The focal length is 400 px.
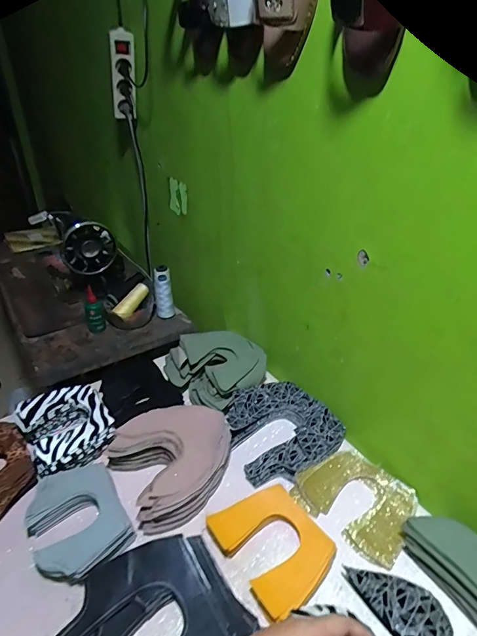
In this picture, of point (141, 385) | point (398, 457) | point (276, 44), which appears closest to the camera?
point (276, 44)

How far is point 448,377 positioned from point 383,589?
10.80 inches

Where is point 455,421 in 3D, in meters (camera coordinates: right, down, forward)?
(0.273, 0.131, 0.509)

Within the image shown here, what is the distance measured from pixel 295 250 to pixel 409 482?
1.348ft

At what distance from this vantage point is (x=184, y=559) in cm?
51.4

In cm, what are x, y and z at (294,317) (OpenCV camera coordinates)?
(10.2, -0.2, 73.6)

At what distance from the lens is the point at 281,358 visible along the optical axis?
0.81 m

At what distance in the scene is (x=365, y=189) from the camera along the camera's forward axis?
526 millimetres

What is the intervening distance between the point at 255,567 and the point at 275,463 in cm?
15.1

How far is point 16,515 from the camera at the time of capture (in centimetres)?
59.7

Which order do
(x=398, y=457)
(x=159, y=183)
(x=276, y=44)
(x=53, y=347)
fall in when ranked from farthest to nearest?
(x=159, y=183), (x=53, y=347), (x=398, y=457), (x=276, y=44)

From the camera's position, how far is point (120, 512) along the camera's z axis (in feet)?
1.88

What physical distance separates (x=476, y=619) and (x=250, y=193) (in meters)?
0.70

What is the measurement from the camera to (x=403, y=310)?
21.32 inches

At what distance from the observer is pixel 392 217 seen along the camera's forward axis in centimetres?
51.4

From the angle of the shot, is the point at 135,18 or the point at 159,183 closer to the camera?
the point at 135,18

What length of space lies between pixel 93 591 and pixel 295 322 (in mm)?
497

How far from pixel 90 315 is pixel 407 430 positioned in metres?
0.72

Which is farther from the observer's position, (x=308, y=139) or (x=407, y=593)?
(x=308, y=139)

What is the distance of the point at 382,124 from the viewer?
1.555 ft

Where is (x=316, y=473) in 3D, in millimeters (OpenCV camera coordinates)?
(123, 245, 637)

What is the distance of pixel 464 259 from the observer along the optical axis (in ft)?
1.50
